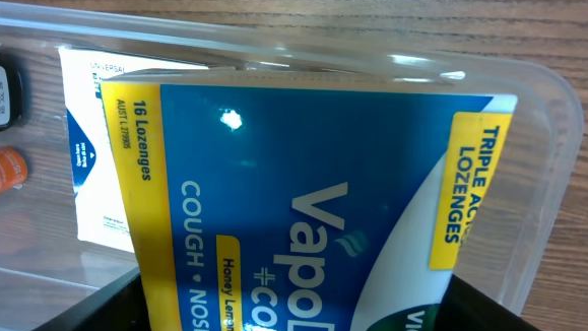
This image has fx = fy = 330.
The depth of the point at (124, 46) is 19.2 cm.
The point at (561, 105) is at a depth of 17.5 cm.
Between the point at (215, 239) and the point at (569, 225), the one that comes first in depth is the point at (215, 239).
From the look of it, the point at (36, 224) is 23.9 cm from the camera.
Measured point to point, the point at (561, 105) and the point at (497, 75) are 3.7 cm apart.
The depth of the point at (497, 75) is 17.4 cm.
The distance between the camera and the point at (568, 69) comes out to 16.9 cm.
